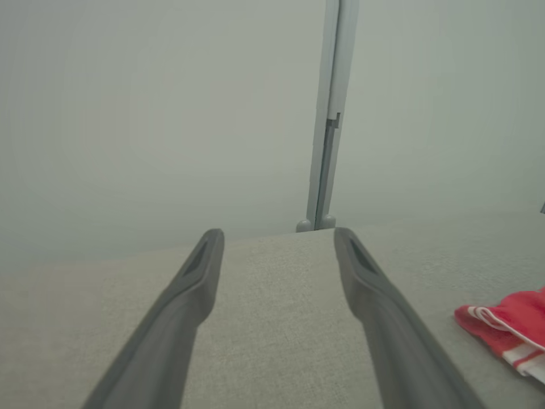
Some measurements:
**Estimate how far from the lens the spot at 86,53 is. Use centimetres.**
about 45.9 cm

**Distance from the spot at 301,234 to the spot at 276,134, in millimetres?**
about 287 mm

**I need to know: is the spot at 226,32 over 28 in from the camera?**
no

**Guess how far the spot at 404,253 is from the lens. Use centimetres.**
about 34.8 cm

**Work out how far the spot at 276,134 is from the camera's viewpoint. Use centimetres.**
about 60.7 cm

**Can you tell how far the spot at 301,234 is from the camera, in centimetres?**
about 39.9 cm

